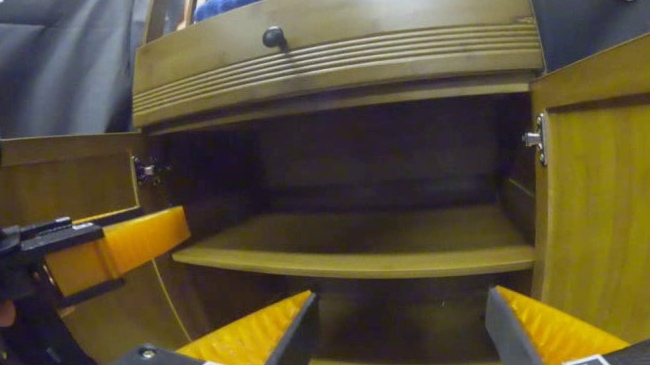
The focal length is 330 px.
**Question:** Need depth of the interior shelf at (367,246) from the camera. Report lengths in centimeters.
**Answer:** approximately 39.4 cm

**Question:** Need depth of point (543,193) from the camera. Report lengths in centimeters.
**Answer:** approximately 23.4 cm

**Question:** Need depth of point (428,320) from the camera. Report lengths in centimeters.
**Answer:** approximately 57.3 cm

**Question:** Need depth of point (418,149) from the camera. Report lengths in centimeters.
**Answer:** approximately 56.9 cm

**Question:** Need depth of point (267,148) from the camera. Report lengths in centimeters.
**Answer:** approximately 67.3 cm

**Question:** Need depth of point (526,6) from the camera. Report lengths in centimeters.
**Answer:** approximately 22.9 cm

